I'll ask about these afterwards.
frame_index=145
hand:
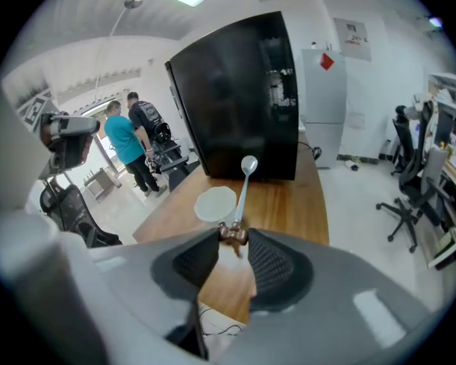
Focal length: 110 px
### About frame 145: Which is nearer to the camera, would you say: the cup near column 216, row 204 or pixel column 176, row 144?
The cup near column 216, row 204.

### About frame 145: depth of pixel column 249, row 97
227 millimetres.

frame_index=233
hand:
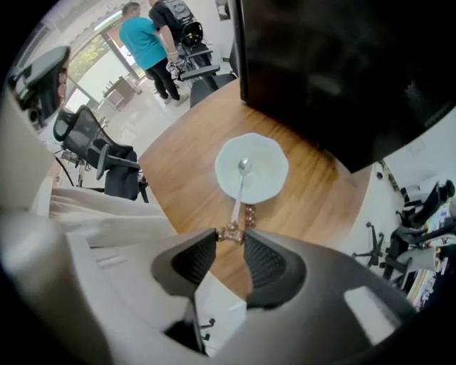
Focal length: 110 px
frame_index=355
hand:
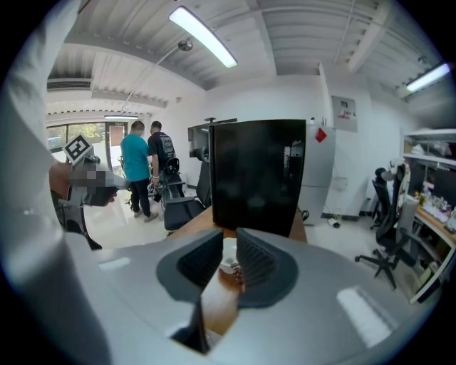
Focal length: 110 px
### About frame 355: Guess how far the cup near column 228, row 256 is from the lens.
273 millimetres.

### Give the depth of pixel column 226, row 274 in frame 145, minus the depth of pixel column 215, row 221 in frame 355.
-316 millimetres.

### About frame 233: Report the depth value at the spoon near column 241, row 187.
144 millimetres.

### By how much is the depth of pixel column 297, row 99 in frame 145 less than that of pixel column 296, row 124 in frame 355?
99 millimetres.

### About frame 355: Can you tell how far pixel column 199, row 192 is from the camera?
1273 millimetres.

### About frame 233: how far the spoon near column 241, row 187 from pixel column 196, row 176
143 millimetres.

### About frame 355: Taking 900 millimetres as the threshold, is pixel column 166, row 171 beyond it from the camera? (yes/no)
Yes.

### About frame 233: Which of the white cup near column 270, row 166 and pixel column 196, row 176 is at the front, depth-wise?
The white cup near column 270, row 166.

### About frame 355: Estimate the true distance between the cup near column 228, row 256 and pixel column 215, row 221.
259 millimetres.

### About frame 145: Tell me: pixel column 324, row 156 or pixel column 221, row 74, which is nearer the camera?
Pixel column 221, row 74.

